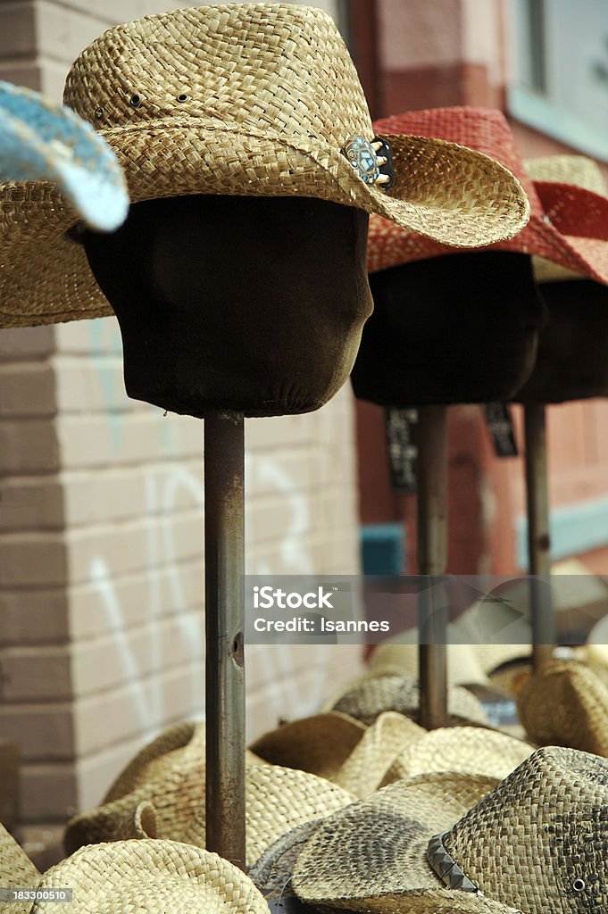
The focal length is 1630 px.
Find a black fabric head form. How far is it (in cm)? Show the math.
Pixel: (237, 300)
Opposite edges: (105, 294), (371, 305)
Size in pixels = √((371 - 105)² + (305 - 294)²) = 266 px
Actual size ≈ 20.2 cm
Distance from the camera = focal length × actual size / size in pixels = 1630 × 20.2 / 266 = 123.8 cm
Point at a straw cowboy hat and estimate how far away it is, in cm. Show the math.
Pixel: (183, 799)
Opposite edges: (68, 824), (347, 793)
Size in pixels = √((347 - 68)² + (824 - 793)²) = 281 px
Actual size ≈ 24.9 cm
Distance from the camera = focal length × actual size / size in pixels = 1630 × 24.9 / 281 = 144.4 cm
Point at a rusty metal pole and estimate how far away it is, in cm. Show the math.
Pixel: (223, 631)
Opposite edges: (223, 411), (230, 861)
Size in pixels = √((230 - 223)² + (861 - 411)²) = 450 px
Actual size ≈ 35.6 cm
Distance from the camera = focal length × actual size / size in pixels = 1630 × 35.6 / 450 = 129.0 cm
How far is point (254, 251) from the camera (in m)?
1.217
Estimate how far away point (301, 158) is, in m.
1.171
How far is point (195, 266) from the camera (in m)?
1.215
